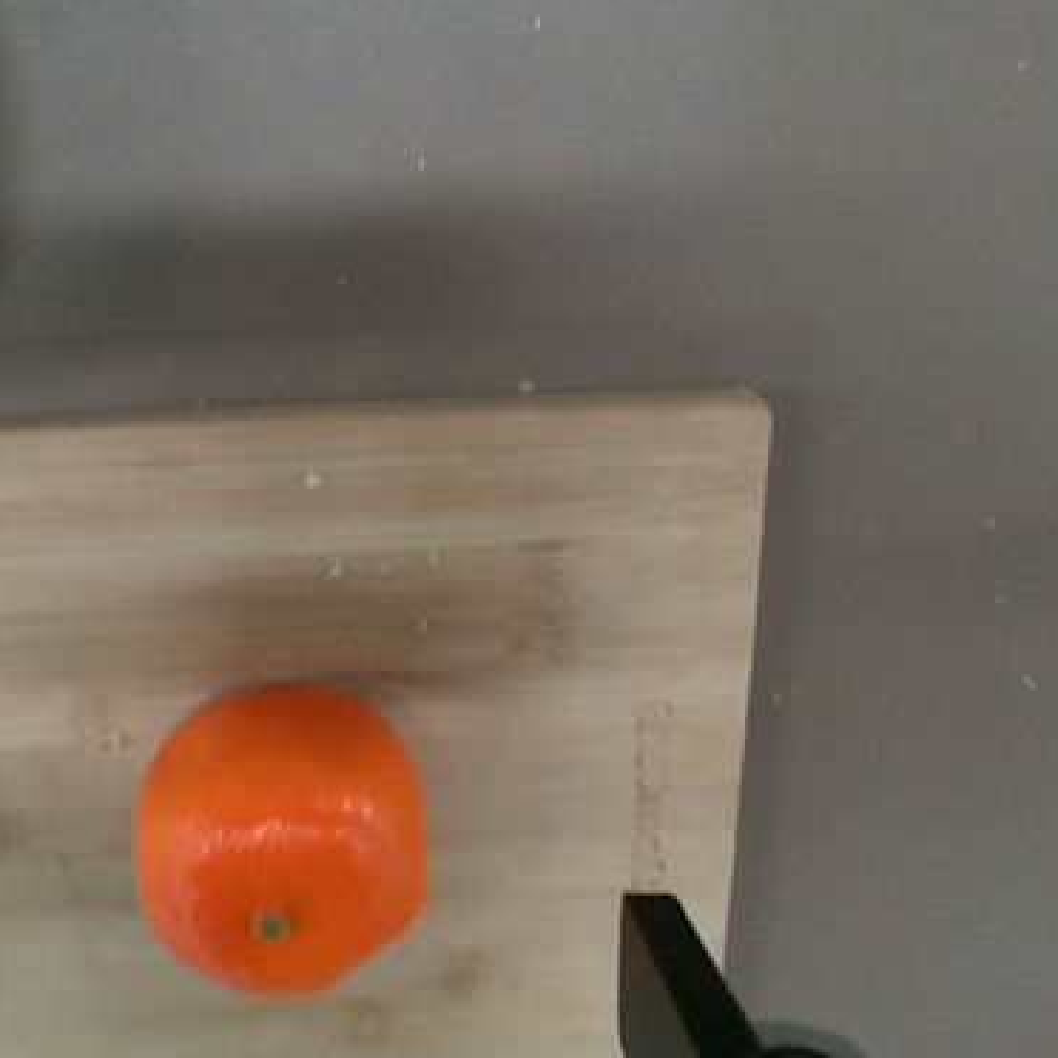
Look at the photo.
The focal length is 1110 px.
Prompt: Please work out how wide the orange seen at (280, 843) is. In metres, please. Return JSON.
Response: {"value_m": 0.070}

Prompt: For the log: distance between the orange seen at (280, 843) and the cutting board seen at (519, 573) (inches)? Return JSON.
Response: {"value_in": 3.6}

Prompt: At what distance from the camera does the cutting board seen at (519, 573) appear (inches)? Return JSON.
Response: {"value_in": 11.3}

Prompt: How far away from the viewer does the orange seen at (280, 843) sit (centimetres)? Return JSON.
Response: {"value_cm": 25.3}

